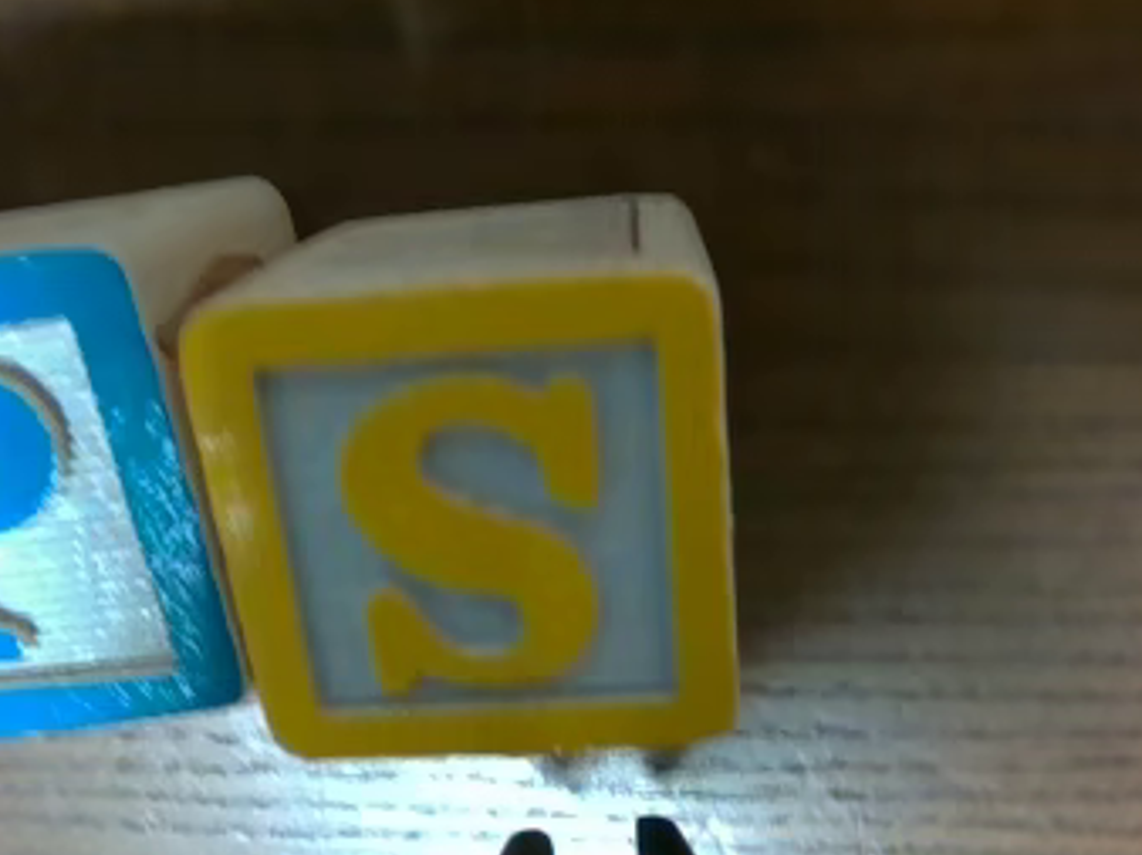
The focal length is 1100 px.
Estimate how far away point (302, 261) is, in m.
0.071
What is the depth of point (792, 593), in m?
0.097
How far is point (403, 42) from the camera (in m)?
0.081
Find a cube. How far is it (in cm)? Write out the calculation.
Location: (454, 373)
Edges: (210, 493), (726, 467)
Apparent span = sqrt((726 - 210)**2 + (493 - 467)**2) = 517 px
Physical span ~ 3.0 cm
Depth = focal length * physical span / apparent span = 1100 * 3.0 / 517 = 6.4 cm
